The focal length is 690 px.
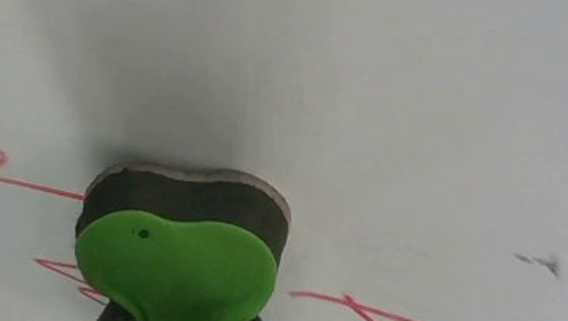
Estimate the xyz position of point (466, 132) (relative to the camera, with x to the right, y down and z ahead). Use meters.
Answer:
(0.027, -0.004, 0.110)

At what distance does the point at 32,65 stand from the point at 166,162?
29mm

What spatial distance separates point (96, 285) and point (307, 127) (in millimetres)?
45

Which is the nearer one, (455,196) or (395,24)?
(395,24)

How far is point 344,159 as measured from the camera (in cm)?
11.9

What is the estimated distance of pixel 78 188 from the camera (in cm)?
14.2

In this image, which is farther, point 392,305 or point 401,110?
point 392,305

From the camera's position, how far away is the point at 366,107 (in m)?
0.110

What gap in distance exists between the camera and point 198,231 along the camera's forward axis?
11.1 centimetres

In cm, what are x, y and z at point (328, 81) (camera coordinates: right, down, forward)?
(0.6, -1.2, 10.8)

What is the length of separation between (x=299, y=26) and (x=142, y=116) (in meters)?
0.035

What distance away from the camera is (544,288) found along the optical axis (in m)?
0.130

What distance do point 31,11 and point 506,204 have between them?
0.084m

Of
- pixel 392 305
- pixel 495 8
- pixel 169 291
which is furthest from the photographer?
pixel 392 305

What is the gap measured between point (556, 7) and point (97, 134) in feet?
0.254

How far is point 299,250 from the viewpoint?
13.8 cm

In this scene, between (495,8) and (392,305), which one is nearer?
(495,8)

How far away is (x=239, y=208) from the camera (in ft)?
0.380

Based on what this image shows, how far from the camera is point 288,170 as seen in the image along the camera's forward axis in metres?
0.123

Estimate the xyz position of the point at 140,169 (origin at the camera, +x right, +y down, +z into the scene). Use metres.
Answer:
(-0.026, 0.002, 0.121)

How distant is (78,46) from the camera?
113mm

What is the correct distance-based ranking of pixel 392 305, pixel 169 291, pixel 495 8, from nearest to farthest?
pixel 495 8, pixel 169 291, pixel 392 305
